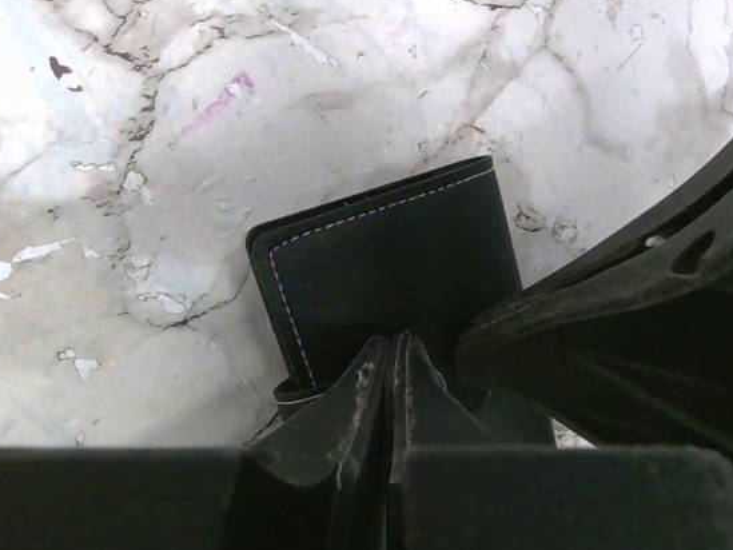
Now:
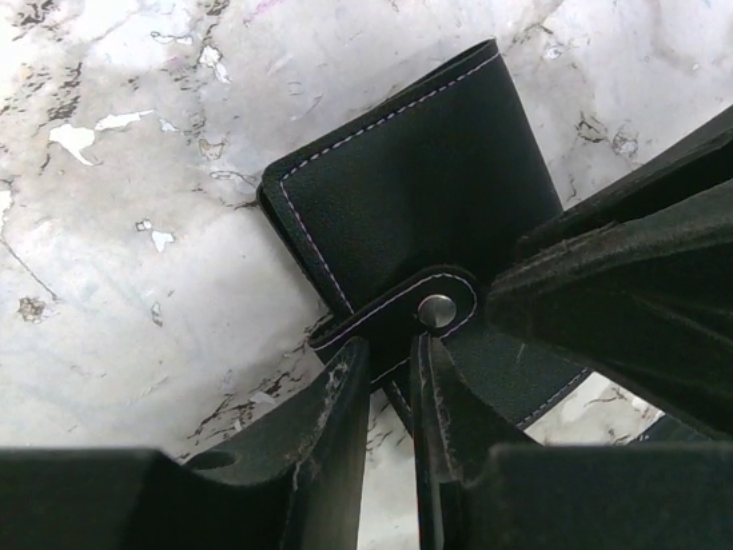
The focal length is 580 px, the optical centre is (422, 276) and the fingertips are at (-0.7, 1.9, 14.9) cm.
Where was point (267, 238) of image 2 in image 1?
[201, 354]
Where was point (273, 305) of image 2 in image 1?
[209, 424]
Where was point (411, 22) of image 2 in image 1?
[341, 132]
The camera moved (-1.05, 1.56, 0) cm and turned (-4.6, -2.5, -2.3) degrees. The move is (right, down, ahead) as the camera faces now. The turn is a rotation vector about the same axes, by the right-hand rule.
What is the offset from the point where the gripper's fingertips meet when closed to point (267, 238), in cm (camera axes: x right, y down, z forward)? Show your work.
In image 1: (201, 354)
Lens distortion: small
Corrected for the turn = (201, 354) rotated by (4.6, 2.5, 2.3) degrees = (229, 298)
Parallax in y = 298 - 238 = 60 px
Pixels from centre = 298 - 276 = 22 px
Depth = (focal length · move down - pixels from centre · move ahead) / parallax = (580 · 1.56 - 22 · 0) / 60 = (904.8 - 0) / 60 = 904.8 / 60 = 15.1 cm
Right of the camera = (x - centre x) · depth / focal length = (267 - 422) · 15.1 / 580 = -4.0 cm
Down from the camera = (y - centre y) · depth / focal length = (238 - 276) · 15.1 / 580 = -1.0 cm
Offset = (right, down, depth) - fingertips = (-4.0, -1.0, 15.1) - (-0.7, 1.9, 14.9) = (-3.3, -2.9, 0.2) cm
Would closing now pinch that exact spot? no
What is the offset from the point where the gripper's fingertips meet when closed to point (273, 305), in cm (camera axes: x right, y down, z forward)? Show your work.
In image 1: (209, 424)
Lens distortion: small
Corrected for the turn = (209, 424) rotated by (4.6, 2.5, 2.3) degrees = (236, 366)
Parallax in y = 366 - 305 = 61 px
Pixels from centre = 366 - 276 = 90 px
Depth = (focal length · move down - pixels from centre · move ahead) / parallax = (580 · 1.56 - 90 · 0) / 61 = (904.8 - 0) / 61 = 904.8 / 61 = 14.8 cm
Right of the camera = (x - centre x) · depth / focal length = (273 - 422) · 14.8 / 580 = -3.8 cm
Down from the camera = (y - centre y) · depth / focal length = (305 - 276) · 14.8 / 580 = 0.7 cm
Offset = (right, down, depth) - fingertips = (-3.8, 0.7, 14.8) - (-0.7, 1.9, 14.9) = (-3.1, -1.2, -0.1) cm
Would closing now pinch that exact spot? maybe
